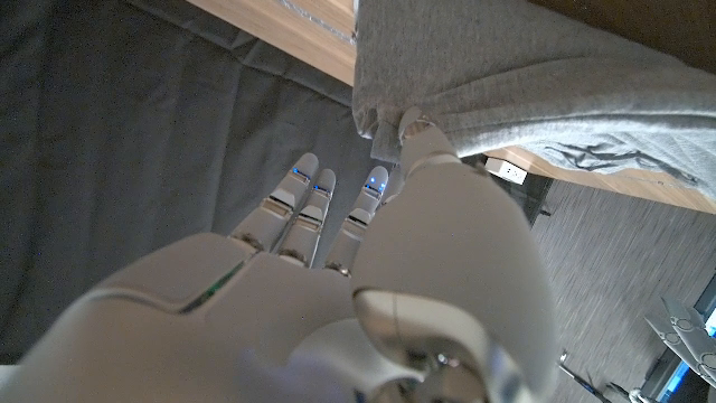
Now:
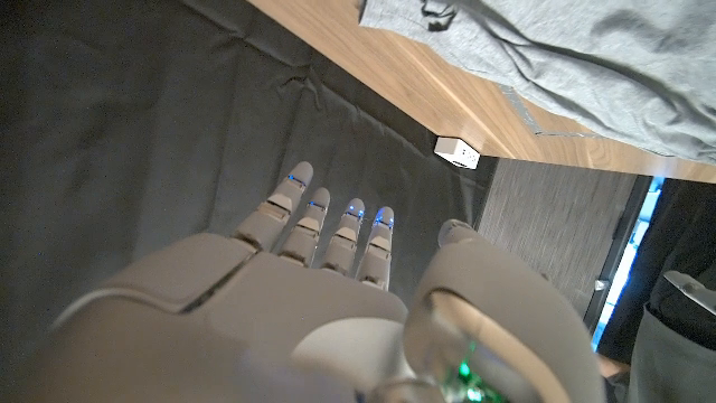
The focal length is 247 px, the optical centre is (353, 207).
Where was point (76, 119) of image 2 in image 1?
[280, 155]
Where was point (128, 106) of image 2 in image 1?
[299, 149]
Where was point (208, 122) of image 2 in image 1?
[332, 154]
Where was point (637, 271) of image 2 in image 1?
out of view
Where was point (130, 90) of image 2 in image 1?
[301, 141]
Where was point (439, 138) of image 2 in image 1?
[488, 158]
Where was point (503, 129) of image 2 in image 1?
[533, 159]
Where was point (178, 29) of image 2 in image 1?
[323, 109]
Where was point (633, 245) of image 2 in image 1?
out of view
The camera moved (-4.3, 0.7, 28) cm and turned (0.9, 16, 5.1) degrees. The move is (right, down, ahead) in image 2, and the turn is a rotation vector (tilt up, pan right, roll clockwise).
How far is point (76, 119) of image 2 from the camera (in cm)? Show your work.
Same point in image 1: (280, 155)
Lens distortion: small
With the camera's turn undone = (280, 155) rotated by (-0.9, -16, -5.1) degrees = (191, 163)
Shift in x = 191 - 76 = 115 px
Pixels from centre = 191 - 353 = -162 px
Depth = (focal length · move right - pixels from centre · move ahead) / shift = (247 · (-4.3) - (-162) · 28) / 115 = (-1062.1 - (-4536)) / 115 = 3473.9 / 115 = 30.2 cm
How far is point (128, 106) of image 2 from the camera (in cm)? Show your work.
Same point in image 1: (299, 149)
Lens distortion: small, but non-square pixels can throw off triangulation
Depth ≈ 32.2 cm
